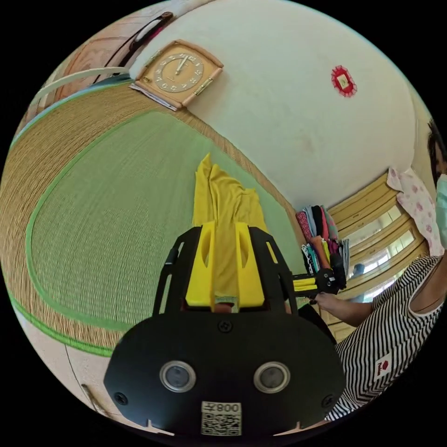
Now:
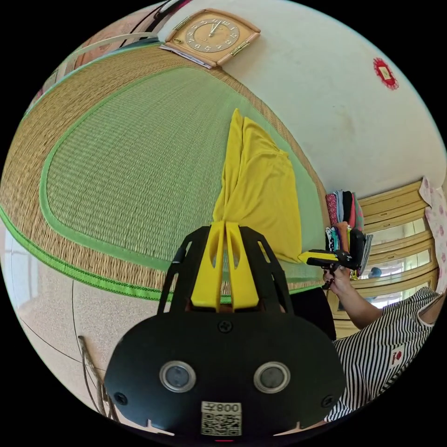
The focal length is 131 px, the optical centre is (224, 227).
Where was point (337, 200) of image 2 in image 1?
[308, 216]
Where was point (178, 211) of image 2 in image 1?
[157, 270]
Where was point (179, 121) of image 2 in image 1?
[148, 177]
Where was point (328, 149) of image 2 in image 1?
[291, 172]
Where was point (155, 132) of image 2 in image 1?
[126, 194]
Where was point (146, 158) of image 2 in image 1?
[121, 222]
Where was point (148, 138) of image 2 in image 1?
[121, 201]
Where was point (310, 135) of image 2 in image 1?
[272, 163]
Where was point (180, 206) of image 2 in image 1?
[158, 265]
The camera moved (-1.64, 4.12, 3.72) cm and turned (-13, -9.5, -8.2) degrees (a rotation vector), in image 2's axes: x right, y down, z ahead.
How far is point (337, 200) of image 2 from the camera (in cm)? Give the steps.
Match in image 1: (308, 216)
Lens distortion: too large to triangulate
Depth by eye: about 111.9 cm
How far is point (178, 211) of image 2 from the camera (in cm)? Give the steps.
Match in image 1: (157, 270)
Lens distortion: too large to triangulate
Depth by eye: about 22.9 cm
